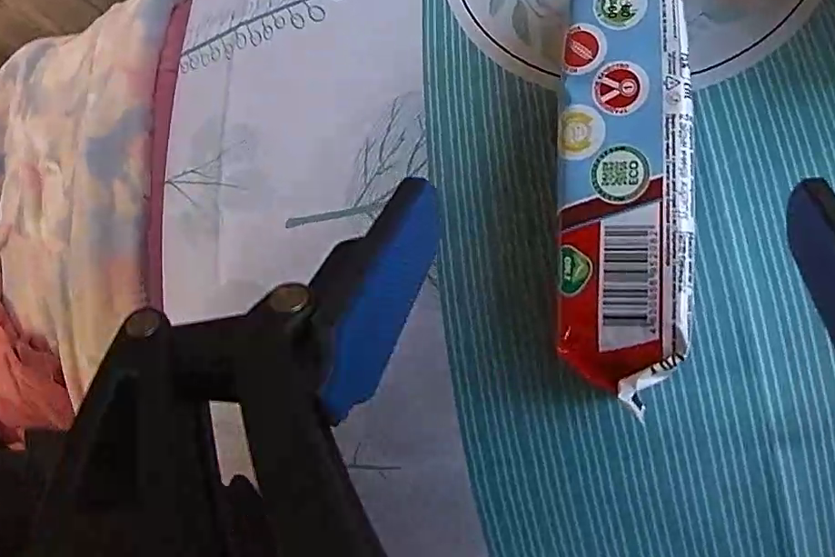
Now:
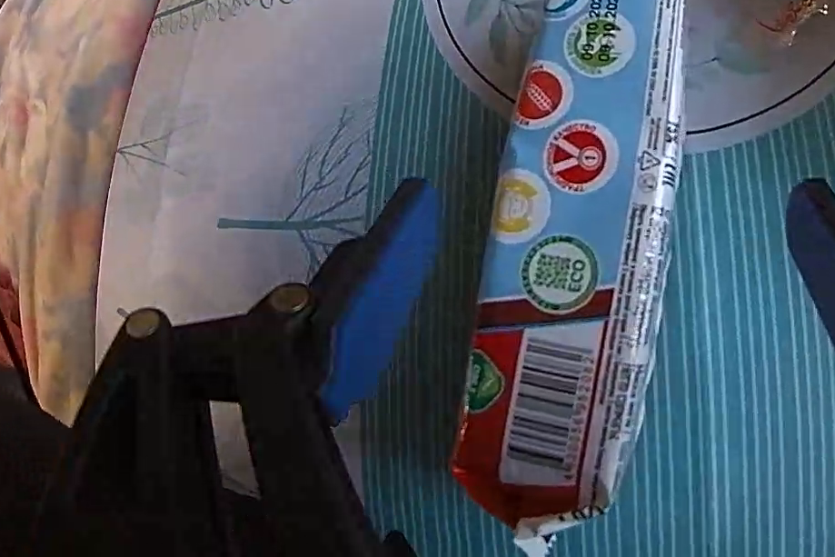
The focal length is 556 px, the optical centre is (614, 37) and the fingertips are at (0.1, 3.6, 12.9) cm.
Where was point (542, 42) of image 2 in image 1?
[575, 10]
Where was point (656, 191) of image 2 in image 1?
[680, 103]
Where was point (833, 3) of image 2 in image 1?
out of view
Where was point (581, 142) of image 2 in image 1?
[619, 77]
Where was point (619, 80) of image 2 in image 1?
[639, 29]
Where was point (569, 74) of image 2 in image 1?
[601, 30]
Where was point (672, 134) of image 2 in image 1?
[685, 62]
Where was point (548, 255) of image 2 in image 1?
[609, 162]
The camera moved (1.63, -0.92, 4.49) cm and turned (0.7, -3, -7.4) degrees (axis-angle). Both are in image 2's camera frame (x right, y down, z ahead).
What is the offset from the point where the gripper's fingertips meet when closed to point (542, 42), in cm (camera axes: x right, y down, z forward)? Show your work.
Same point in image 1: (575, 10)
Lens distortion: small
With the camera's turn undone = (575, 10) rotated by (-0.7, 3, 7.4) degrees = (607, 14)
Parallax in x = 607 − 542 = 65 px
Pixels from centre = 607 − 614 = -7 px
Depth = (focal length × move right − pixels from centre × move ahead) ÷ parallax = (556 × 1.63 − (-7) × 4.49) ÷ 65 = (906.28 − (-31.43)) ÷ 65 = 937.71 ÷ 65 = 14.4 cm
Right of the camera = (x − centre x) × depth ÷ focal length = (542 − 614) × 14.4 ÷ 556 = -1.9 cm
Down from the camera = (y − centre y) × depth ÷ focal length = (42 − 37) × 14.4 ÷ 556 = 0.1 cm
From the fingertips = (right, down, depth) − fingertips = (-1.9, 0.1, 14.4) − (0.1, 3.6, 12.9) = (-2.0, -3.5, 1.5) cm
Between the fingers? no
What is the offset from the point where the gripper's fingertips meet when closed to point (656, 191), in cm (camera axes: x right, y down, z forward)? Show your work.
Same point in image 1: (680, 103)
Lens distortion: small
With the camera's turn undone = (680, 103) rotated by (-0.7, 3, 7.4) degrees = (700, 120)
Parallax in y = 120 − 191 = -71 px
Pixels from centre = 120 − 37 = 83 px
Depth = (focal length × move down − pixels from centre × move ahead) ÷ parallax = (556 × (-0.92) − 83 × 4.49) ÷ (-71) = (-511.52 − 372.67) ÷ (-71) = -884.19 ÷ (-71) = 12.5 cm
Right of the camera = (x − centre x) × depth ÷ focal length = (656 − 614) × 12.5 ÷ 556 = 0.9 cm
Down from the camera = (y − centre y) × depth ÷ focal length = (191 − 37) × 12.5 ÷ 556 = 3.5 cm
From the fingertips = (right, down, depth) − fingertips = (0.9, 3.5, 12.5) − (0.1, 3.6, 12.9) = (0.8, -0.1, -0.4) cm
Between the fingers? yes
